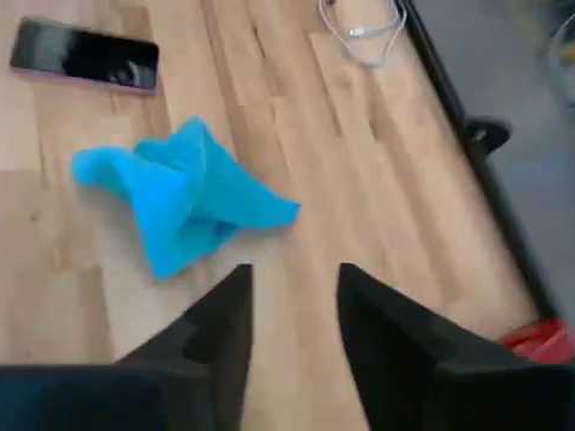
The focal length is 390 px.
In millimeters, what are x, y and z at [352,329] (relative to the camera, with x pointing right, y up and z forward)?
(15, -27, 92)

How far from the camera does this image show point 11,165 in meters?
0.361

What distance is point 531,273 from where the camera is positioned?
50.3cm

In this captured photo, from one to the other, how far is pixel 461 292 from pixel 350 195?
0.564 ft

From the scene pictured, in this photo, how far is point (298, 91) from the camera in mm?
522

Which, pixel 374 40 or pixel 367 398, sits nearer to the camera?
pixel 367 398

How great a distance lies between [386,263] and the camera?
449 mm

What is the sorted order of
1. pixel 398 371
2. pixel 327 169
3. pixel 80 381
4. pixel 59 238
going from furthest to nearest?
pixel 327 169 → pixel 59 238 → pixel 398 371 → pixel 80 381

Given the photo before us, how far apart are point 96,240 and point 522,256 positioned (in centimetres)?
50.7

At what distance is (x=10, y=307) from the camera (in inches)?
12.36

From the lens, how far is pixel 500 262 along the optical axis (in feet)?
1.654

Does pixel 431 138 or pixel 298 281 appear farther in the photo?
pixel 431 138

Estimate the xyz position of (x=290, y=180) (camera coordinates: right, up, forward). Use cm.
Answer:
(0.3, 4.1, 45.7)

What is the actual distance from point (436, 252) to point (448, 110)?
0.797 feet

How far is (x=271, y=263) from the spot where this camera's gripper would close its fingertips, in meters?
0.297

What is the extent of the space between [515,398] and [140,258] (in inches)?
14.25

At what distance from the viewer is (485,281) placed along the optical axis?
483 millimetres

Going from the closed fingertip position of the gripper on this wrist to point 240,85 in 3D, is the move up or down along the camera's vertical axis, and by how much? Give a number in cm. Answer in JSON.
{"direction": "up", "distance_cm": 18.5}

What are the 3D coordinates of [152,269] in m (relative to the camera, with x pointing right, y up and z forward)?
(-0.129, -0.052, 0.364)

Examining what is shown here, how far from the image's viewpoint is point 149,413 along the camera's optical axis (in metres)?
0.034

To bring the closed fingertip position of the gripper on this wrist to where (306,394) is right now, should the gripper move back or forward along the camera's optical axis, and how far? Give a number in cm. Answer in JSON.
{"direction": "forward", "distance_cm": 24.9}

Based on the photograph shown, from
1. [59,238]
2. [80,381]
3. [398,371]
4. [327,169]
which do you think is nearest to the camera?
[80,381]

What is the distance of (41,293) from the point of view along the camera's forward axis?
32.6cm

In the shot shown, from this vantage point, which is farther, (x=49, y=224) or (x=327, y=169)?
(x=327, y=169)

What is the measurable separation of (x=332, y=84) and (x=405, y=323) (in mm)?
519

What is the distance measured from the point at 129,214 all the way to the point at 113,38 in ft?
0.770

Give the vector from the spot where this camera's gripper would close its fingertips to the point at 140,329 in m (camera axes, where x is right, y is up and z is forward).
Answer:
(-0.135, -0.083, 0.228)
